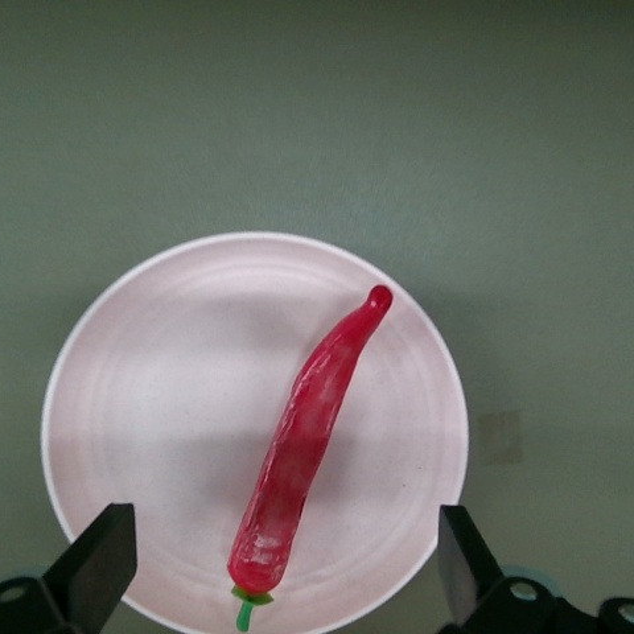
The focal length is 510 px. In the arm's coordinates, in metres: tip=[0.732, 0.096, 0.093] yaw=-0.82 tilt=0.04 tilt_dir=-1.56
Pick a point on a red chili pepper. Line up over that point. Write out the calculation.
Red chili pepper: at (259, 555)
Going straight down, the gripper lands at: (294, 435)
Gap right in the picture: about -0.017 m
Gap up in the picture: about -0.055 m
Picture right, in the arm's axes = (cos(yaw), sin(yaw)) = (cos(-0.82), sin(-0.82)) = (0.682, -0.731)
Picture up, in the arm's axes = (-sin(yaw), cos(yaw)) = (0.731, 0.682)
Move = gap right * picture right + gap up * picture up = -0.017 * (0.682, -0.731) + (-0.055) * (0.731, 0.682) = (-0.052, -0.025) m
Goal = tip + move = (0.732, 0.096) + (-0.052, -0.025) = (0.680, 0.071) m
Length of the move = sqrt((-0.052)^2 + (-0.025)^2) = 0.058 m
Lined up already (within 0.02 m)? 0.058 >= 0.02, so no
